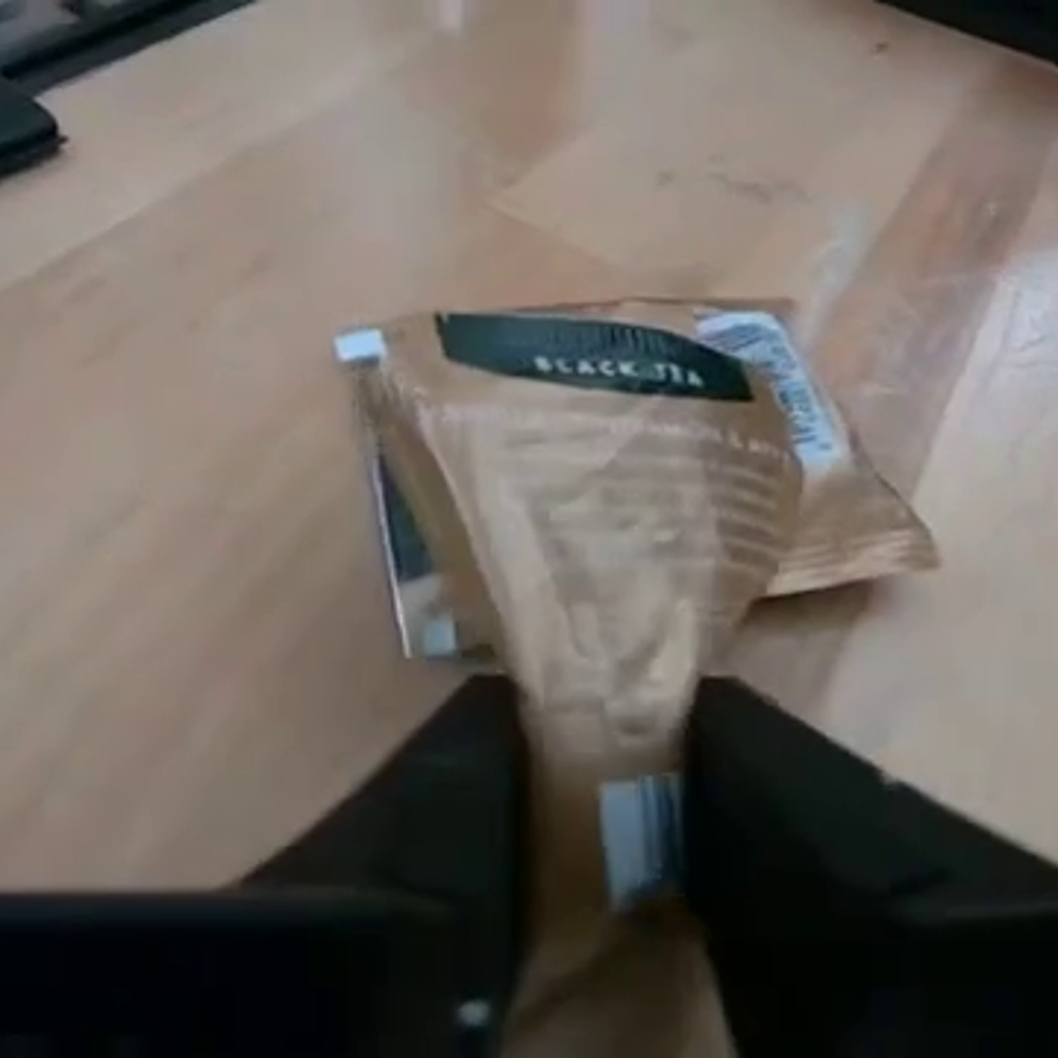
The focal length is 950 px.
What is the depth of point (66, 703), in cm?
9.6
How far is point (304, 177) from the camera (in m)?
0.165
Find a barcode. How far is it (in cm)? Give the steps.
Position in the image: (645, 847)
Opposite edges: (640, 780), (640, 900)
Size in pixels = 900 − 780 = 120 px
Real size ≈ 1.1 cm
Depth = focal length × real size / size in pixels = 950 × 1.1 / 120 = 8.7 cm
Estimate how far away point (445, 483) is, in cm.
9.9
